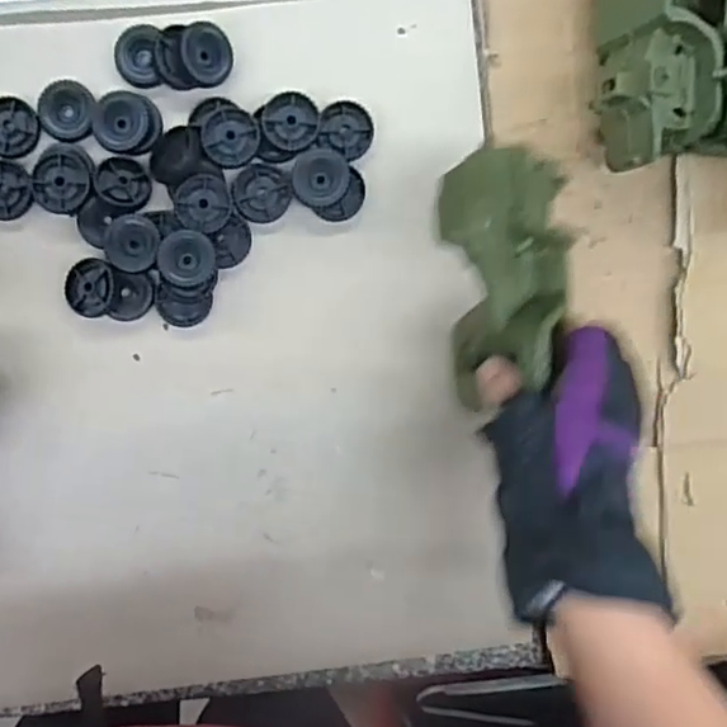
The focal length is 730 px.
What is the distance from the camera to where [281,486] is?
581 mm

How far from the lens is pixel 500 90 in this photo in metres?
0.617

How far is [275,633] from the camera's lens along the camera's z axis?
0.573 meters

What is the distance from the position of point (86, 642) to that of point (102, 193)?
359 mm

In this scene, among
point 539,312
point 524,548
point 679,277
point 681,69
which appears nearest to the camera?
point 524,548

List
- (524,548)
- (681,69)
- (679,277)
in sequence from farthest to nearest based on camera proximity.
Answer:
1. (679,277)
2. (681,69)
3. (524,548)

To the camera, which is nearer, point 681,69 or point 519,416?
point 519,416

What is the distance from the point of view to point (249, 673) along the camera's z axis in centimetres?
57.0

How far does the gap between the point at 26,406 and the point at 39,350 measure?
0.047 m

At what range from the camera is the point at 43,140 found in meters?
0.547

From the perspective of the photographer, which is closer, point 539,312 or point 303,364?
point 539,312

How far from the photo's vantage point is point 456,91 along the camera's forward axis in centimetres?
61.1

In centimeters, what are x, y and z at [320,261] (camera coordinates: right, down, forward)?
(-3.8, -7.9, 58.8)

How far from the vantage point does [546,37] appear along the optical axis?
24.41 inches

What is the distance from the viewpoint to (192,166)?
0.553 metres

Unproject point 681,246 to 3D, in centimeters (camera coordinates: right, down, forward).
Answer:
(24.0, -8.7, 62.5)

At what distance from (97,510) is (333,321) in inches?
9.67

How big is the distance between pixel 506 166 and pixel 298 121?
0.177 meters

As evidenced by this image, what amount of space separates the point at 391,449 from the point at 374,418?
30mm

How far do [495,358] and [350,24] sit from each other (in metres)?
0.295

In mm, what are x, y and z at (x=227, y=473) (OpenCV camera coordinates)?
(-112, 91, 577)

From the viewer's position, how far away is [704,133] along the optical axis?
57.3 cm
